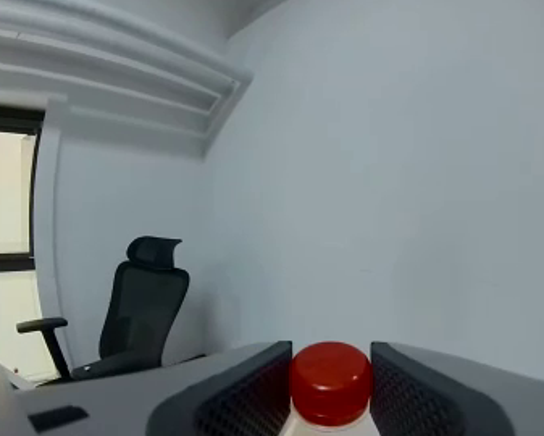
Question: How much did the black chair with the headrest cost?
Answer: The photo doesn't show what the chair cost, so I can't tell.

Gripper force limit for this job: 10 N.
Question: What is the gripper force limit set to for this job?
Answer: 10 N

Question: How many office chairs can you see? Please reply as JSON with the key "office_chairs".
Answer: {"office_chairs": 1}

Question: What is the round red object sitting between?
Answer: The two dark gripper fingers

Question: how far away is point (139,86) from the camera in this shot
Use meters. Digits only.
Answer: 1.46

Question: Give me the range from the camera to the chair at (144,307). Use meters. Digits only.
Answer: 1.16

Question: Could you estimate how far point (167,207) is from the camera in meters? Digits only.
Answer: 1.64

